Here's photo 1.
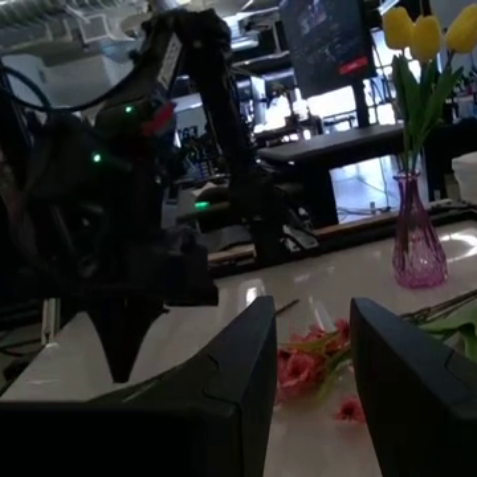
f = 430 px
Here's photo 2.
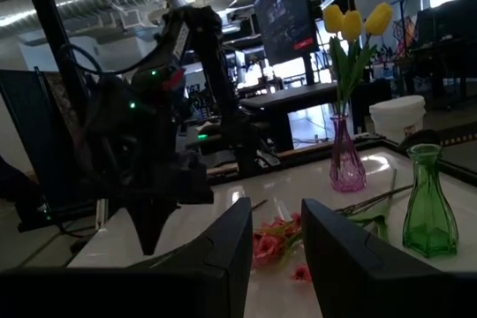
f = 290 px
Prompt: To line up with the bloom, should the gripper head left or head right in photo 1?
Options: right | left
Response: right

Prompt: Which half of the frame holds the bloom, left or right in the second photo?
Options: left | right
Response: right

